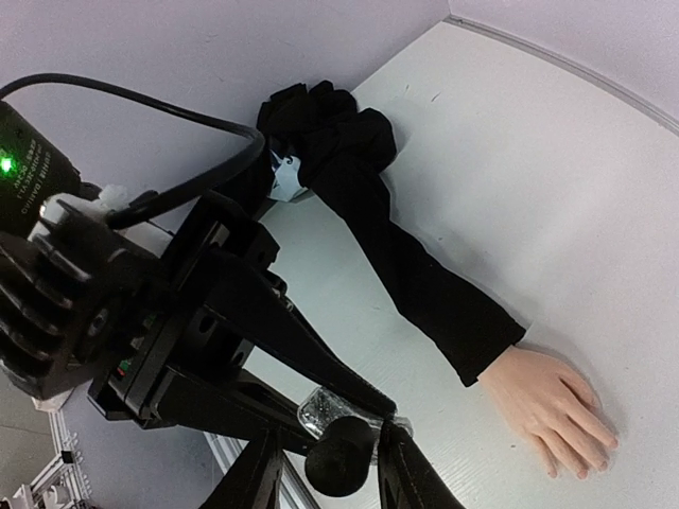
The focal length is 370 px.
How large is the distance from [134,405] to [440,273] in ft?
1.166

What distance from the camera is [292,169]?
1.663ft

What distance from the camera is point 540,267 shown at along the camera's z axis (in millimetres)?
381

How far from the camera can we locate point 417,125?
543mm

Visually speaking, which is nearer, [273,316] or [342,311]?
[273,316]

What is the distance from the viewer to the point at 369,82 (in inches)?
24.95

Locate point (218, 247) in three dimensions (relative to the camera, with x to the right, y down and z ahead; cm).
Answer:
(-4.2, -0.3, 13.2)

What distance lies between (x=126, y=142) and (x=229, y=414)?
53.5 cm

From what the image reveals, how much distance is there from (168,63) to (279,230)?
1.042 ft

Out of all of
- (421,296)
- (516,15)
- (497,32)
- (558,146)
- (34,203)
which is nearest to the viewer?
(34,203)

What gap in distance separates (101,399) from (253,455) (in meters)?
0.084

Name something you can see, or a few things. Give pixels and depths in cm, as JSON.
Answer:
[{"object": "nails", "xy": [602, 463], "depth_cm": 25.5}, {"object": "cap", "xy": [342, 472], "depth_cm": 7.4}]

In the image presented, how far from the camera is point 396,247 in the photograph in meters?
0.428

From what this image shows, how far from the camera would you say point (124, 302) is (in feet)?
0.256

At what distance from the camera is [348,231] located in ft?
1.694

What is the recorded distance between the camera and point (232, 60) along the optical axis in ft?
1.680

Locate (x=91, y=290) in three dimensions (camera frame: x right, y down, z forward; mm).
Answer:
(-42, 6, 55)

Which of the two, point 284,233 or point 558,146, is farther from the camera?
point 284,233
